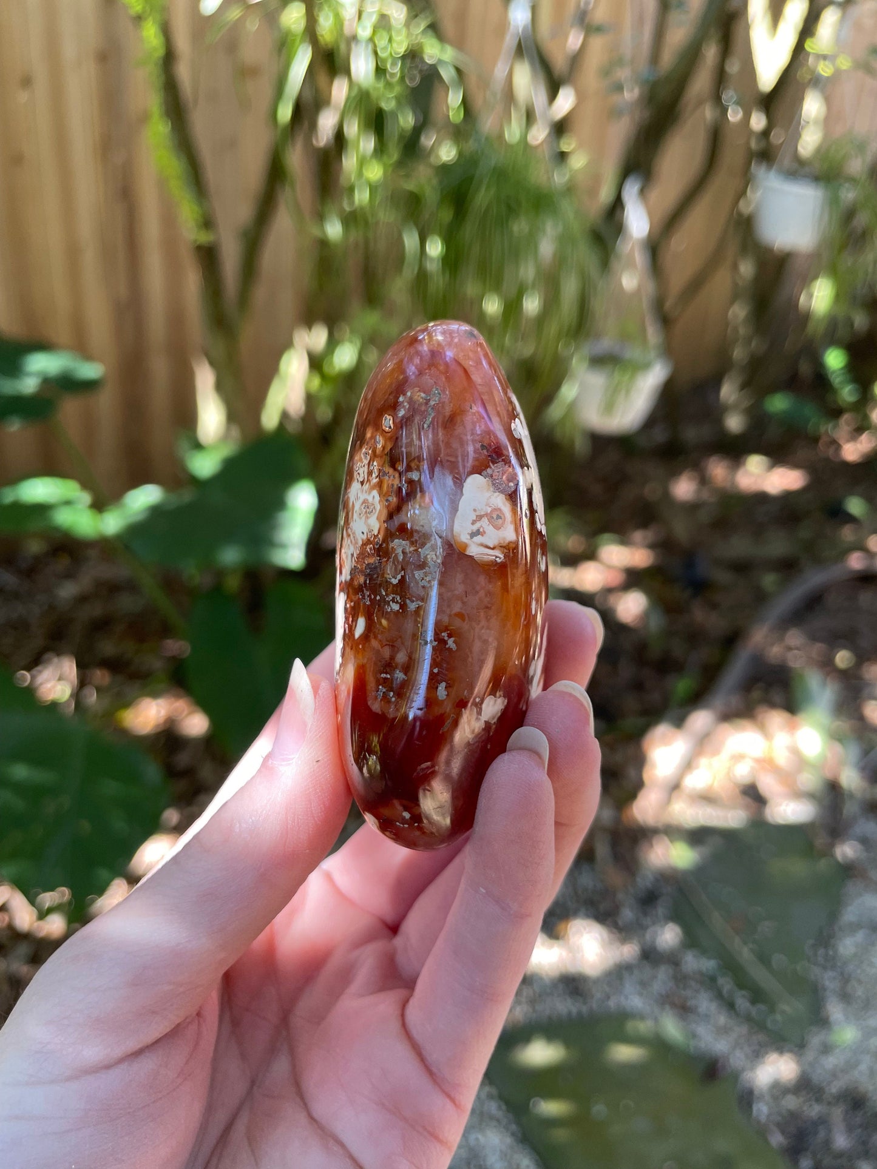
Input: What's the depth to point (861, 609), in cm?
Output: 224.2 cm
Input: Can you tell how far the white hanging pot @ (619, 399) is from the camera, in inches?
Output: 72.2 in
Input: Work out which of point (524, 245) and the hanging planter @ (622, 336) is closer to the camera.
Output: Point (524, 245)
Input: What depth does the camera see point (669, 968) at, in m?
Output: 1.617 m
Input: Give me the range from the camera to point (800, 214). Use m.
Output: 2.066 m
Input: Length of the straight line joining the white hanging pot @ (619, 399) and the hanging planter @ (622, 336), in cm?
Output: 19.0 cm
